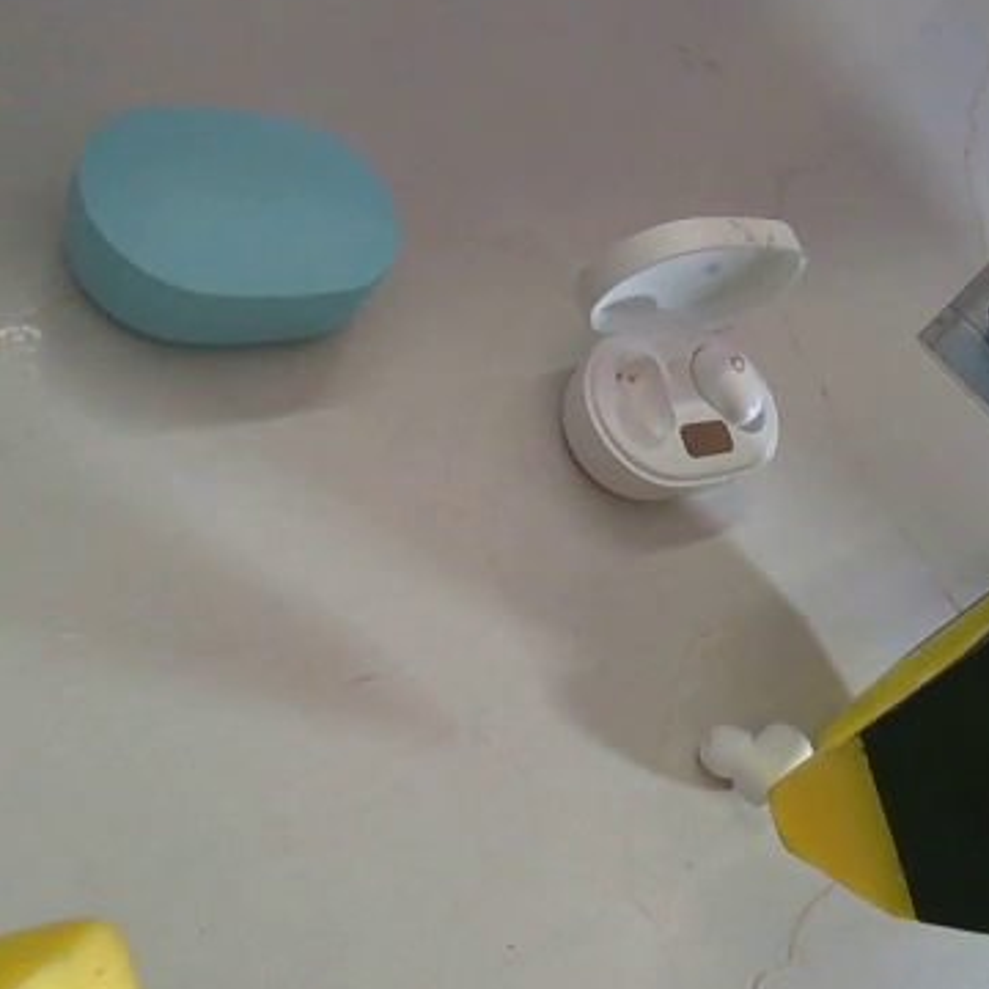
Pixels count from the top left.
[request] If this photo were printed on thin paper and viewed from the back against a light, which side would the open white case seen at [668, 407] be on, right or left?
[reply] left
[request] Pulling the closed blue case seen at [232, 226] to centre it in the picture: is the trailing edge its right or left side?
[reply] left
